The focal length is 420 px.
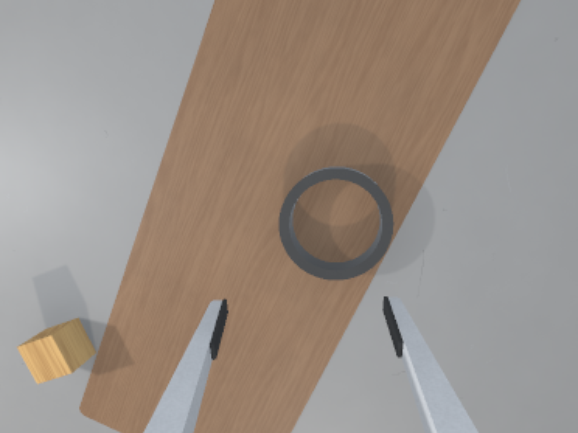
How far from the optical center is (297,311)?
1.275 feet

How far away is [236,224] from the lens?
0.38 m

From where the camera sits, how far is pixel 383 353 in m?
0.39

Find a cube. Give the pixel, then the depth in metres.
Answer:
(56, 351), 0.382 metres

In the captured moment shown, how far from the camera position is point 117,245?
40.1 centimetres

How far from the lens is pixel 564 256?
1.152 feet

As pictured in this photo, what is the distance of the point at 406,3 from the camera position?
13.26 inches

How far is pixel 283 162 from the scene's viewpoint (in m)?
0.37

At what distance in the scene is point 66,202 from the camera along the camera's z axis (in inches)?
15.77
